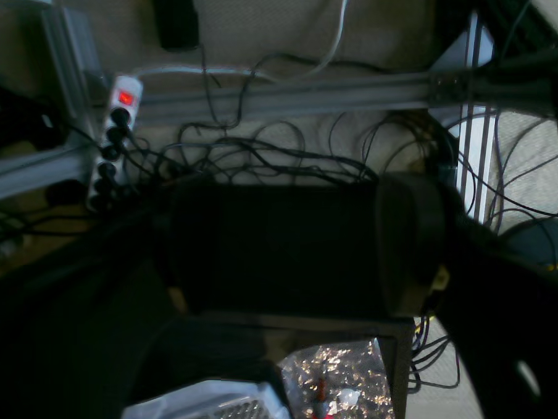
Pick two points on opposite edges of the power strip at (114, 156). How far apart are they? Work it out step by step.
Real span ≈ 28.9 cm
Opposite edges: (105, 211), (129, 76)
Span in the image = √((129 − 105)² + (211 − 76)²) = 137 px
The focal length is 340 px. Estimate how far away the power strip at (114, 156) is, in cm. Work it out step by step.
Depth = focal length × real span / span in the image = 340 × 28.9 / 137 = 71.7 cm
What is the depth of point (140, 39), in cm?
71.7
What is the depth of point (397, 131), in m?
0.703
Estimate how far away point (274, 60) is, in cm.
70.0
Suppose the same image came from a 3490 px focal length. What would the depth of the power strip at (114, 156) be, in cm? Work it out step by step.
Depth = focal length × real span / span in the image = 3490 × 28.9 / 137 = 736.2 cm
